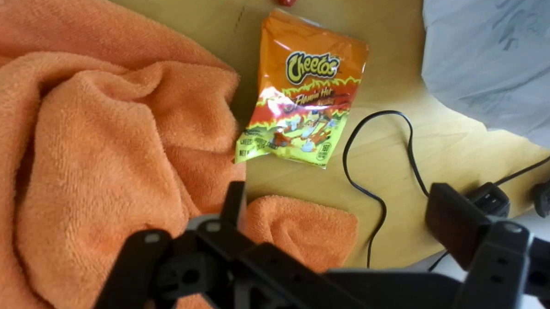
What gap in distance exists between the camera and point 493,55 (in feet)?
1.150

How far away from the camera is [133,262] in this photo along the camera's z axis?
9.5 centimetres

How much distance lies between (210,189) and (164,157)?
0.258 feet

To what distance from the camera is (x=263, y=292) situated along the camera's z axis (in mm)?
87

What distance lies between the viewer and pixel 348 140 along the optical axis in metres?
0.356

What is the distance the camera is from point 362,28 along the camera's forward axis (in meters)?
0.312

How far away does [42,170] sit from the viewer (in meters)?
0.184

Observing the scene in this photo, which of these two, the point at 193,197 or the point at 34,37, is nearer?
the point at 34,37

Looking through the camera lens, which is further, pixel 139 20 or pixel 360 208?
pixel 360 208

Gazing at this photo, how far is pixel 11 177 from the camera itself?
186mm

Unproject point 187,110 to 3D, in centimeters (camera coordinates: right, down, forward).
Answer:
(-6.4, -3.2, 24.6)

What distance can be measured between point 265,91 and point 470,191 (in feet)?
1.158

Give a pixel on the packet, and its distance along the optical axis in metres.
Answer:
(311,95), 0.257 metres

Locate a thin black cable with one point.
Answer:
(384, 211)

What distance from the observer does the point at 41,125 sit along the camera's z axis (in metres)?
0.191

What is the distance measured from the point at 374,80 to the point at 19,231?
1.011 ft

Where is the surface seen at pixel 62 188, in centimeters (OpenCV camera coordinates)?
(-11.7, 1.9, 18.5)

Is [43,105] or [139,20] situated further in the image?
[139,20]
